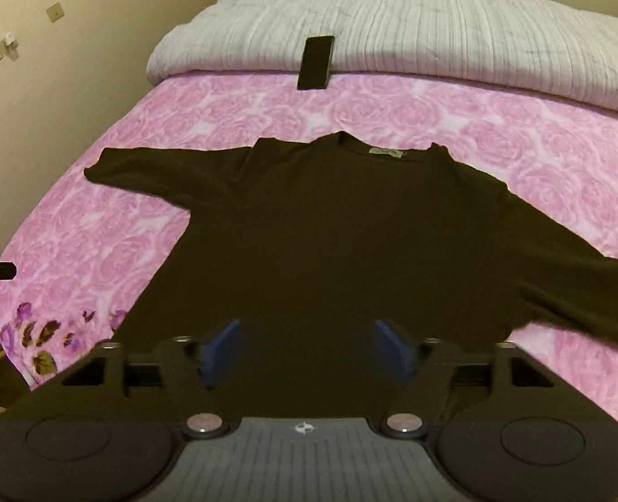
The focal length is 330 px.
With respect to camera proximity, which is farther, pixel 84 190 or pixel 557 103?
pixel 84 190

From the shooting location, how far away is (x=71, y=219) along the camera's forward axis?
603 millimetres

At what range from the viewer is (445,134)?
0.53 metres

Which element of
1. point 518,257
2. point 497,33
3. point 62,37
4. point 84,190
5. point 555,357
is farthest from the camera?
point 62,37

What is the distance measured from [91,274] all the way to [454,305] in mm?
569

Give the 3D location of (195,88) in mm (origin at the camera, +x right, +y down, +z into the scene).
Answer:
(-328, -468, 842)

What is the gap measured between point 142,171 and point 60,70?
1304mm

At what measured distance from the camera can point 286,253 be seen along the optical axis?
1.447 ft

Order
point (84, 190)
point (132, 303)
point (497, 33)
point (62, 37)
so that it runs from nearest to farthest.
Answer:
point (132, 303) < point (497, 33) < point (84, 190) < point (62, 37)

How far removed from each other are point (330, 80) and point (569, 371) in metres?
0.74

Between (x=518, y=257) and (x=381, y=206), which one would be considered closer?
(x=518, y=257)

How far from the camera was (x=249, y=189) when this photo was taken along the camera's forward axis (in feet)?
1.74

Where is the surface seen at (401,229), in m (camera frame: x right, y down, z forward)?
(0.121, -0.028, 0.422)

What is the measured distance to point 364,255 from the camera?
413mm

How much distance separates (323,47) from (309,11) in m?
0.17

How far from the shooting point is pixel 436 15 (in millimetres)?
624

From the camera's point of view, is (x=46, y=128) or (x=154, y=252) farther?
(x=46, y=128)

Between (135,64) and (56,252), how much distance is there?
1.62m

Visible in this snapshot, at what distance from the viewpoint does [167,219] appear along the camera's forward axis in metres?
0.55

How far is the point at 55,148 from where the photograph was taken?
1322 millimetres

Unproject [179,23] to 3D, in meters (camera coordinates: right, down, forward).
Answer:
(-0.866, -1.530, 1.731)

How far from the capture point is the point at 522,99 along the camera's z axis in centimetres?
55.2

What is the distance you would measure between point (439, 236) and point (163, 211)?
1.513 ft
